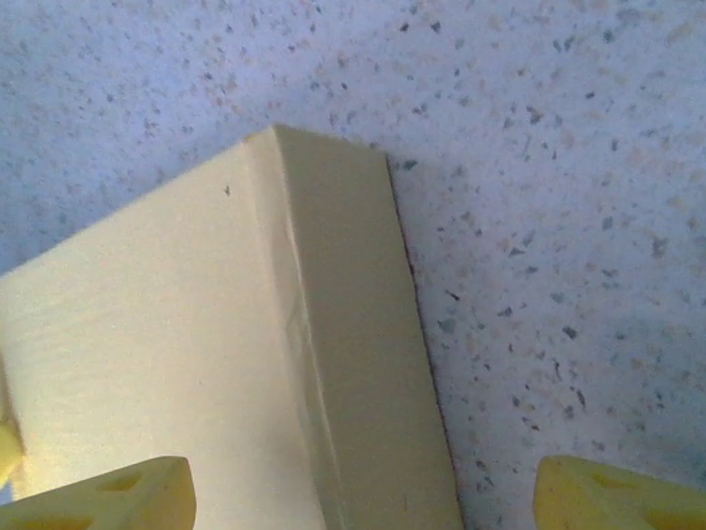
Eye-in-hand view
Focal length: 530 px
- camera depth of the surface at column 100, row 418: 14.4 centimeters
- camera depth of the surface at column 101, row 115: 21.0 centimeters
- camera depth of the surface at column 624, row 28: 9.9 centimeters
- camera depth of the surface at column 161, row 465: 8.5 centimeters
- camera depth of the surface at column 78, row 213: 22.5 centimeters
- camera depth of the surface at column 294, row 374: 9.8 centimeters
